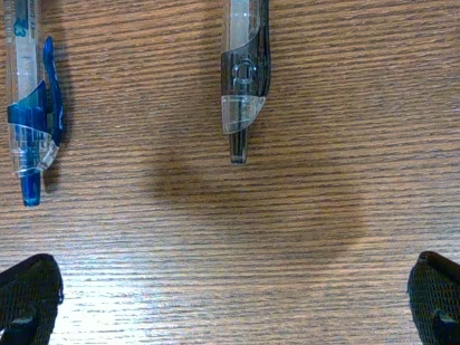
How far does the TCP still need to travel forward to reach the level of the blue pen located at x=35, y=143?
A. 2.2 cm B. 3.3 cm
B.
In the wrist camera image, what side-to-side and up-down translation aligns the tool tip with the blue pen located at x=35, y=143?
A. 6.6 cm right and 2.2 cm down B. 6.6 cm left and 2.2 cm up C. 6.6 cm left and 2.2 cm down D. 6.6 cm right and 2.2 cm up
B.
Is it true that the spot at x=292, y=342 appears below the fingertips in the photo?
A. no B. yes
B.
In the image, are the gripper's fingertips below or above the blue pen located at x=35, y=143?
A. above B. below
B.
